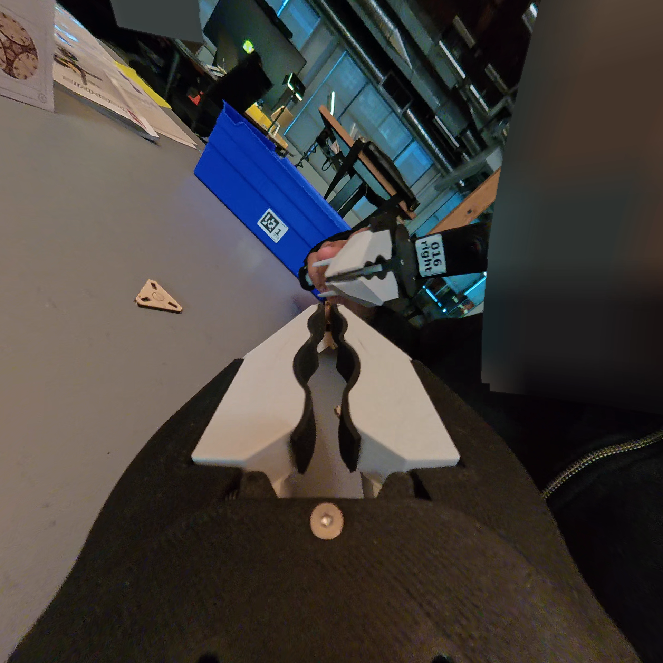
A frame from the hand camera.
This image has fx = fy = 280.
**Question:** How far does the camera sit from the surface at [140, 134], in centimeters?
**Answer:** The depth is 35.4 cm.

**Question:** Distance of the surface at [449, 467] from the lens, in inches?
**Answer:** The camera is 2.5 in from the surface at [449, 467].

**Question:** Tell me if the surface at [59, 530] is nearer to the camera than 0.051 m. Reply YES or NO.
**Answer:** NO

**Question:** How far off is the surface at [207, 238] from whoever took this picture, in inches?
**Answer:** 12.0 in from the camera.

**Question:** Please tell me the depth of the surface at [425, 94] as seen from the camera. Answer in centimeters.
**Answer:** The depth is 426.8 cm.

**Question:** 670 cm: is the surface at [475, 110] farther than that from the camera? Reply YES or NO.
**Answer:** NO

